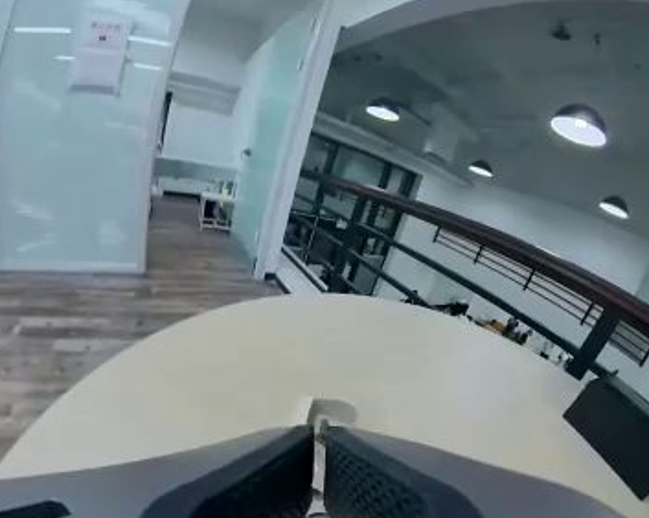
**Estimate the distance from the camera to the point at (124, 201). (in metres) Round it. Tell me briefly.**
Close to 1.5 m.

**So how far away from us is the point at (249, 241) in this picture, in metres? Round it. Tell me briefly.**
Somewhere near 2.2 m.

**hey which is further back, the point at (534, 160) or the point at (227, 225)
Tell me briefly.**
I think the point at (534, 160).

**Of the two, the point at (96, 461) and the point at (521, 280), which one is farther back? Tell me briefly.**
The point at (521, 280) lies farther out.

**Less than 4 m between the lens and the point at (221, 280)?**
Yes

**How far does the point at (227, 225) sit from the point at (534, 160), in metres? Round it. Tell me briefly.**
Straight line: 5.0 m.

